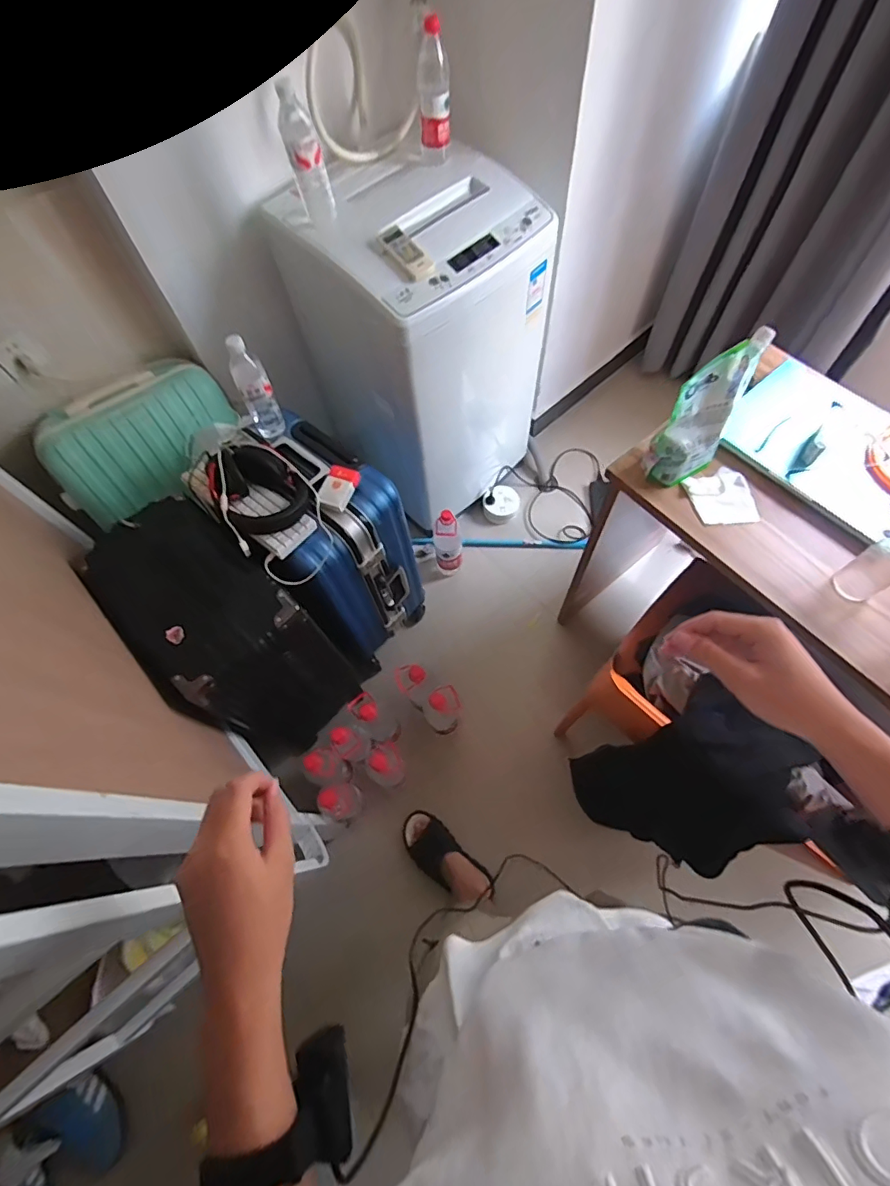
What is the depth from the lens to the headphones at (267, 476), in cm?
100.8
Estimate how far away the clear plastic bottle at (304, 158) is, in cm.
100.1
